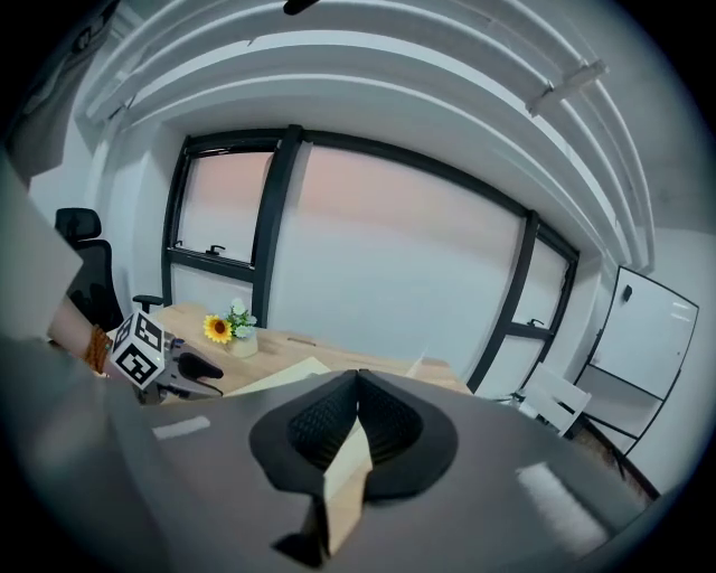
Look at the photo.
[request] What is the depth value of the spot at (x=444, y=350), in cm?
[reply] about 109.8cm
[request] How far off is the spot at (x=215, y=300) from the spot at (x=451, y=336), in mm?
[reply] about 1640mm
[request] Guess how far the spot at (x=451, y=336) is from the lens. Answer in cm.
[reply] about 107.3cm
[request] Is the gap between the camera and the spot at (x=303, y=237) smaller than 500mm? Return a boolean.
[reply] false
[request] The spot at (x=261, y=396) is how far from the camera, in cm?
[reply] about 6.8cm
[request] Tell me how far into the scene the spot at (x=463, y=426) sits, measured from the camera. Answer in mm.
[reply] about 45mm
